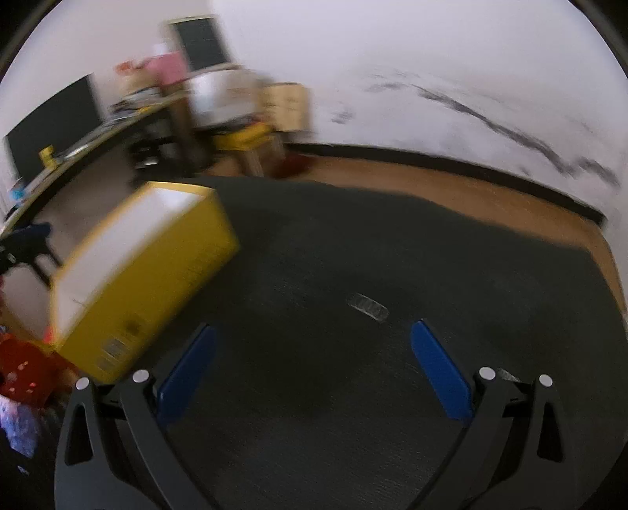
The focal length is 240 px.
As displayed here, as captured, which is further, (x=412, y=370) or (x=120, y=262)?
(x=120, y=262)

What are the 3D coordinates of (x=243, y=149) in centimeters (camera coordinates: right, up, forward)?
(-42.2, 62.9, 126.2)

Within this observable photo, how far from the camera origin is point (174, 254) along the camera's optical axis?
274mm

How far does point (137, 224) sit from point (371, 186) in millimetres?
1158

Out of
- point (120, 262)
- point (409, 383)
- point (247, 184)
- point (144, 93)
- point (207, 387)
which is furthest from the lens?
point (144, 93)

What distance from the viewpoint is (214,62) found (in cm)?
121.4

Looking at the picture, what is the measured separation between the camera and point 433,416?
162 millimetres

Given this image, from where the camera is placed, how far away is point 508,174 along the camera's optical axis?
3.357 feet

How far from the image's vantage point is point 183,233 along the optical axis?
0.28 m

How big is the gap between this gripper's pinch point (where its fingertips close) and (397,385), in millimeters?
127

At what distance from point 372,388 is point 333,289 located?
126 mm

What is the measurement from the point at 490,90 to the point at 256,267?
4.665ft

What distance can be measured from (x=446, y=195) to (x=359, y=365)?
1195 mm

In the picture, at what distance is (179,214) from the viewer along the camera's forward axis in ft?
0.87

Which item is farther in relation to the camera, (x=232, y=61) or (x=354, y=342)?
(x=232, y=61)

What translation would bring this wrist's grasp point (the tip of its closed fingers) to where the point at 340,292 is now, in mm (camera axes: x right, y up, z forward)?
(27, -4, 149)

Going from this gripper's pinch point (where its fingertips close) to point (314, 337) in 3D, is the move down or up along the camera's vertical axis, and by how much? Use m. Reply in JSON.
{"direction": "down", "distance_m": 0.047}

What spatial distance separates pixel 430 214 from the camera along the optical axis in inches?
13.79

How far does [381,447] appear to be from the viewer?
0.15 metres

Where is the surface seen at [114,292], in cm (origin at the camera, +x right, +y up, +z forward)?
(-23.4, -4.0, 20.6)

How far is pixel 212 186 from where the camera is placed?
0.58 meters

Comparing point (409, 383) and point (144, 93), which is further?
point (144, 93)

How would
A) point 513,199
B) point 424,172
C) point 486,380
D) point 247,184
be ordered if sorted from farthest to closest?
point 424,172 → point 513,199 → point 247,184 → point 486,380

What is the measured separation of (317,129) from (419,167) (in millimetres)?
746

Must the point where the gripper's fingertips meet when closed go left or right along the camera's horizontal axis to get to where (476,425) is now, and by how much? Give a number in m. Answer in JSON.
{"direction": "right", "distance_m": 0.044}

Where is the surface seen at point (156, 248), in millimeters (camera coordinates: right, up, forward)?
(-194, 12, 247)

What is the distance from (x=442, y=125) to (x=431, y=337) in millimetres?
1444
